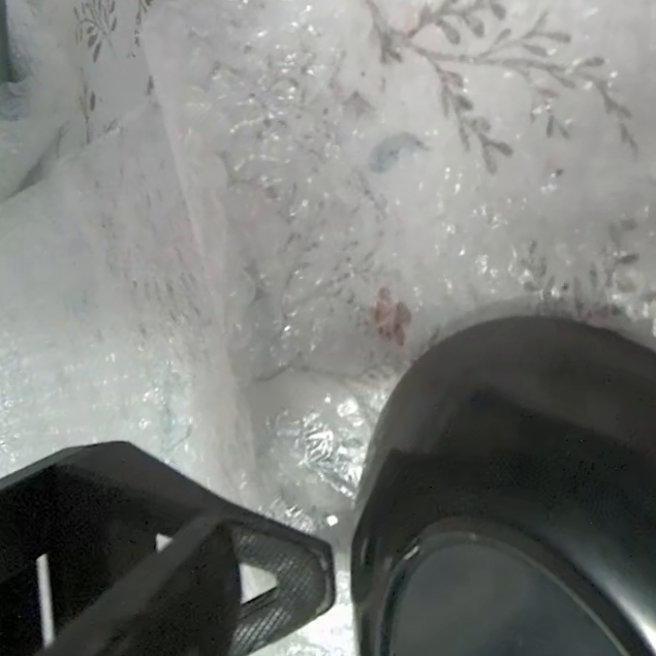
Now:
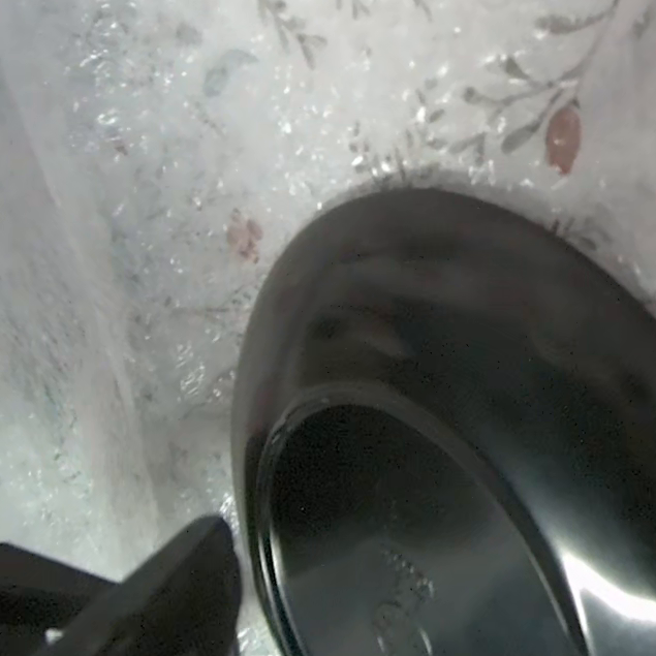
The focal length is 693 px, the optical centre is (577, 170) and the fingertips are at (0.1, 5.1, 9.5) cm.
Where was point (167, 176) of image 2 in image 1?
[318, 236]
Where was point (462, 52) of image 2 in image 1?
out of view
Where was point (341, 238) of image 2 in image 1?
[499, 357]
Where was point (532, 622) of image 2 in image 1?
out of view
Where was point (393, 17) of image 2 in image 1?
[591, 145]
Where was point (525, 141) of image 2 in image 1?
out of view
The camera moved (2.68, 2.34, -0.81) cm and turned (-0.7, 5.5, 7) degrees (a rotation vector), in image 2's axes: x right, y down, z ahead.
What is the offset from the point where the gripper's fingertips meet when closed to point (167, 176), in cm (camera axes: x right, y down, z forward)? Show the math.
Same point in image 1: (318, 236)
Lens distortion: small
Corrected for the turn = (318, 236) rotated by (0.7, -5.5, -7) degrees = (250, 266)
Parallax in y = 266 − 176 = 90 px
Pixels from centre = 266 − 170 = 96 px
Depth = (focal length × move down − pixels from centre × move ahead) ÷ parallax = (693 × 2.34 − 96 × (-0.81)) ÷ 90 = (1621.62 − (-77.76)) ÷ 90 = 1699.38 ÷ 90 = 18.9 cm
Right of the camera = (x − centre x) × depth ÷ focal length = (167 − 577) × 18.9 ÷ 693 = -11.2 cm
Down from the camera = (y − centre y) × depth ÷ focal length = (176 − 170) × 18.9 ÷ 693 = 0.2 cm
From the fingertips = (right, down, depth) − fingertips = (-11.2, 0.2, 18.9) − (0.1, 5.1, 9.5) = (-11.3, -4.9, 9.4) cm
Would the fingertips close on that exact spot? no
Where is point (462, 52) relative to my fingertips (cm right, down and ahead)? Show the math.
Same point in image 1: out of view, so can't triangulate
Depth by eye ≈ 13.1 cm
Right of the camera = (x − centre x) × depth ÷ focal length = (462 − 577) × 13.1 ÷ 693 = -2.2 cm
Down from the camera = (y − centre y) × depth ÷ focal length = (52 − 170) × 13.1 ÷ 693 = -2.2 cm
From the fingertips = (right, down, depth) − fingertips = (-2.2, -2.2, 13.1) − (0.1, 5.1, 9.5) = (-2.3, -7.3, 3.6) cm
Would the fingertips close on that exact spot? no
